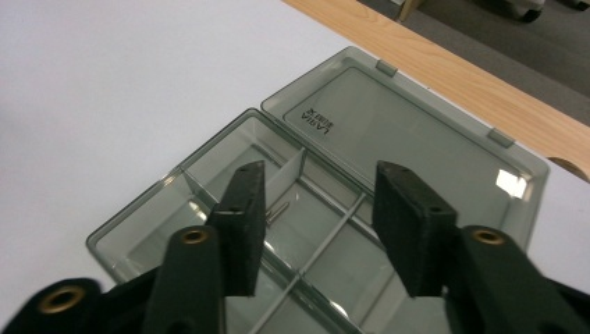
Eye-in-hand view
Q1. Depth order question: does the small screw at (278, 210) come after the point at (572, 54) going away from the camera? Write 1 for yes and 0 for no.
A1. 0

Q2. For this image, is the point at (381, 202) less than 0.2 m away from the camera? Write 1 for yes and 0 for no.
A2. 1

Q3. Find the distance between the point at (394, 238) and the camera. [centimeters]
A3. around 8.6 cm

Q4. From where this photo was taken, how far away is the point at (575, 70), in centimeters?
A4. around 133.3 cm

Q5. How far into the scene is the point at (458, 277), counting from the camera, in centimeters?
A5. around 6.7 cm

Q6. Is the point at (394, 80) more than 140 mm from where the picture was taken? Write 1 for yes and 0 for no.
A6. 1

